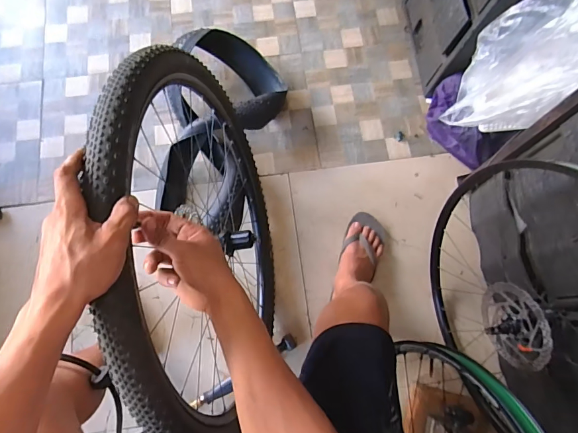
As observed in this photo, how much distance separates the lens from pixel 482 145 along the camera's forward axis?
98.5 centimetres

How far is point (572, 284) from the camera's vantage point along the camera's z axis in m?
0.717

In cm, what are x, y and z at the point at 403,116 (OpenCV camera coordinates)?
(34.2, -29.9, 113.9)

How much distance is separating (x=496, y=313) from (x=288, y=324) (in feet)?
1.558

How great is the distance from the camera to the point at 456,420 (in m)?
0.809

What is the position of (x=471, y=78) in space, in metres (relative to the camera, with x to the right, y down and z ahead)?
(0.409, -0.311, 0.858)

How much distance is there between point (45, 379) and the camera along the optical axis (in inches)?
12.59

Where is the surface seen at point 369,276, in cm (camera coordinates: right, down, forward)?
(21.0, 15.6, 98.8)

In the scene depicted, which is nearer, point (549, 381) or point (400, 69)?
point (549, 381)

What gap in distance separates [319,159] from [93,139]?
770mm

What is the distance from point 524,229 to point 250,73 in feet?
2.758

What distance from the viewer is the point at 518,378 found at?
87.2 cm

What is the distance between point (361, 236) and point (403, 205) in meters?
0.162

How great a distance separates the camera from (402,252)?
3.363ft

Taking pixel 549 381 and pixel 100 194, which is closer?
pixel 100 194

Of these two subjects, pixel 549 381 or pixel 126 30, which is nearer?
pixel 549 381

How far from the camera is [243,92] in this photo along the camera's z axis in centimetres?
115.9

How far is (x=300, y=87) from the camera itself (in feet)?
3.840

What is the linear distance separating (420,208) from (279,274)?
431 millimetres

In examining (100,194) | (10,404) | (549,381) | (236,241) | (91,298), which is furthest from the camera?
(549,381)

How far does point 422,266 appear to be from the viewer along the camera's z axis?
100.2 cm

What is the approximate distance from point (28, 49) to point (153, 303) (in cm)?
93.1

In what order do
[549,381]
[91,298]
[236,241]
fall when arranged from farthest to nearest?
[549,381], [236,241], [91,298]
